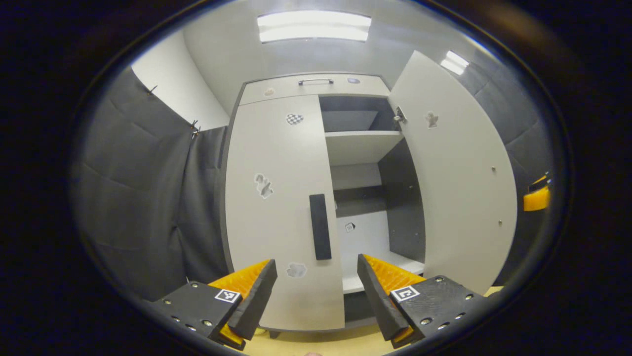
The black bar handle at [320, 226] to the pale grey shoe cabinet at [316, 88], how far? ~0.473 metres
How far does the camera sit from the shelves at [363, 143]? ~0.475 metres
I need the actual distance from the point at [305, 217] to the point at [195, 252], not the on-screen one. ~0.938 metres
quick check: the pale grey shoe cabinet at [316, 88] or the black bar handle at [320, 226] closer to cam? the black bar handle
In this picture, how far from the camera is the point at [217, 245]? ~0.754 metres
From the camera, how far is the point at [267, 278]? ~0.111 metres
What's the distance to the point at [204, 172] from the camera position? ~0.852 metres
